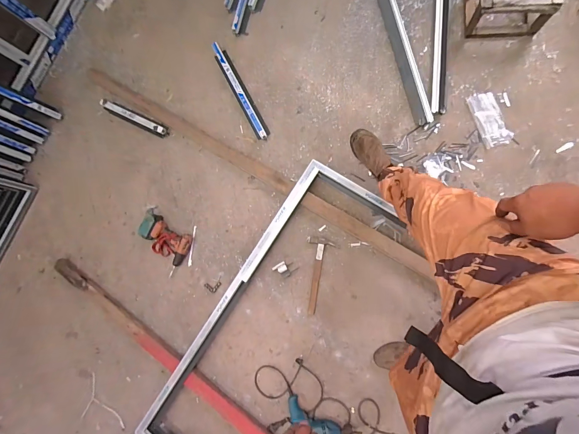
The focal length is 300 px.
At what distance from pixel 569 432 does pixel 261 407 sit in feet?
4.38

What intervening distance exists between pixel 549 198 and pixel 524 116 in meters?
1.00

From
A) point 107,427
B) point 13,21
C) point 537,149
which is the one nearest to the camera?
point 537,149

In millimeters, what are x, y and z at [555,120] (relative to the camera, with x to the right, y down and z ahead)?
(996, -361, 1121)

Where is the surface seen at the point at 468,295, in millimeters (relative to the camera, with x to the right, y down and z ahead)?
(309, 135, 517)

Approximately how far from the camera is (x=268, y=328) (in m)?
1.32

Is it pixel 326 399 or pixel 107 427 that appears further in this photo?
pixel 107 427

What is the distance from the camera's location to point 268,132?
1.35 meters

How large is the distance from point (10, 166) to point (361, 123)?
182.0 cm

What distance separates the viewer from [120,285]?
1600 mm

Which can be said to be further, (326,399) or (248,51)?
(248,51)

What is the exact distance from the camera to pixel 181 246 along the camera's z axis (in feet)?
4.59

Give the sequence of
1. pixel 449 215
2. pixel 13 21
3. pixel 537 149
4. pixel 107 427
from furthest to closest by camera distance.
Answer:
pixel 107 427, pixel 13 21, pixel 537 149, pixel 449 215

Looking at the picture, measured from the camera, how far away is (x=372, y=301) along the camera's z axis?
123.8 centimetres

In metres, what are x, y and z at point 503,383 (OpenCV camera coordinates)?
(0.211, 0.164, 0.295)

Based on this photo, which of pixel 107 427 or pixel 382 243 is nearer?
pixel 382 243

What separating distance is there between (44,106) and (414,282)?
192.3 cm

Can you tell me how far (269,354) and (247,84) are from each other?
1200 millimetres

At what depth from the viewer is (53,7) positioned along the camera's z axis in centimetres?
141.9

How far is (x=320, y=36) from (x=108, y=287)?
5.414ft

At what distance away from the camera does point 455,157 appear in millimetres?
1196

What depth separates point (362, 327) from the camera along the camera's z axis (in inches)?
48.46

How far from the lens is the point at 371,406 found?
1192 mm
